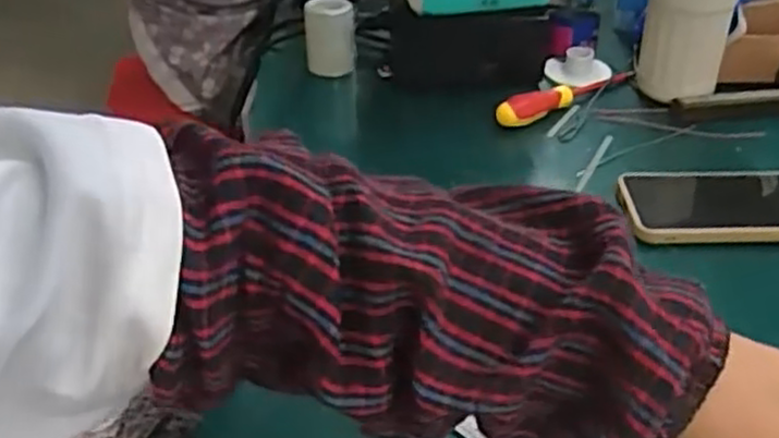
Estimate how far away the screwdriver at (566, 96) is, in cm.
72.4
